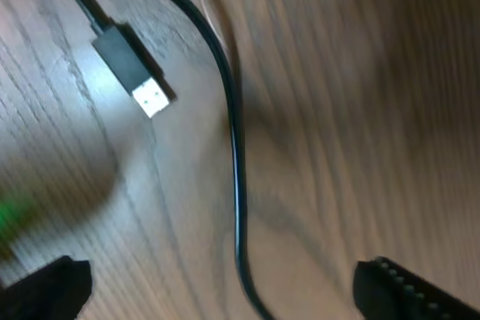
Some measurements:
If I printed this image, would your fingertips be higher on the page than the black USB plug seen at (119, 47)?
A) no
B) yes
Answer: A
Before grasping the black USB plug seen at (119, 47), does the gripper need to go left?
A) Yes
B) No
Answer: A
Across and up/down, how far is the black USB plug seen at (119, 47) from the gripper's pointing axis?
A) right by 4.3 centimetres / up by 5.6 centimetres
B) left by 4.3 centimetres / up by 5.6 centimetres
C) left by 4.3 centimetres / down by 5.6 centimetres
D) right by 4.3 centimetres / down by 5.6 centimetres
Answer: B
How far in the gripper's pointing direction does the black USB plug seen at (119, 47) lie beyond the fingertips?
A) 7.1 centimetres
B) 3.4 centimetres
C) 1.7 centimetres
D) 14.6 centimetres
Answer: A
